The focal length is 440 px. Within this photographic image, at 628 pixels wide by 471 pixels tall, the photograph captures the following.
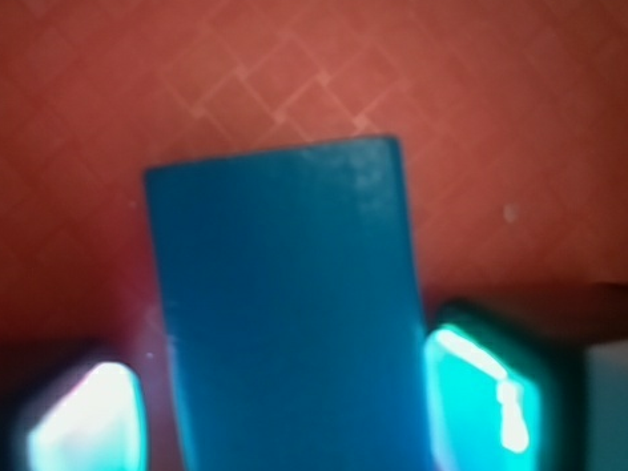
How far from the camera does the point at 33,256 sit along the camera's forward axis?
0.207ft

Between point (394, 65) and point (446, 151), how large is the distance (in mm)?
15

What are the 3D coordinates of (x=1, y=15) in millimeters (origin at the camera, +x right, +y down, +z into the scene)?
(-47, -33, 58)

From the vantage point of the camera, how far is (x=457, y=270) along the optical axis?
0.07m

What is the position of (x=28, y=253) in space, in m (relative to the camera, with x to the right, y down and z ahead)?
(-0.043, 0.003, 0.063)

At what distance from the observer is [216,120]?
64 millimetres

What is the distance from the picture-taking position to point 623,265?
74 millimetres

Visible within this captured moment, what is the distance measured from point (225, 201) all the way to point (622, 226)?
6.5 cm

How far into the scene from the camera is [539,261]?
0.236 feet

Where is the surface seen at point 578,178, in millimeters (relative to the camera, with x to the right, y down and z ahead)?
(43, -9, 71)

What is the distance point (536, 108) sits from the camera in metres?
0.07

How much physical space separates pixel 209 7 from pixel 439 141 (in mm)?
40

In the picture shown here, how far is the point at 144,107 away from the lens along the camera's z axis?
0.06 metres

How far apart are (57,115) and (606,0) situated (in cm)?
8.9

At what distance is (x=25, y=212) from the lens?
2.45 inches

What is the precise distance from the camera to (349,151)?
0.183 ft

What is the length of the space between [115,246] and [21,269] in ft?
0.05

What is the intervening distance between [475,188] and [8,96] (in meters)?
0.07
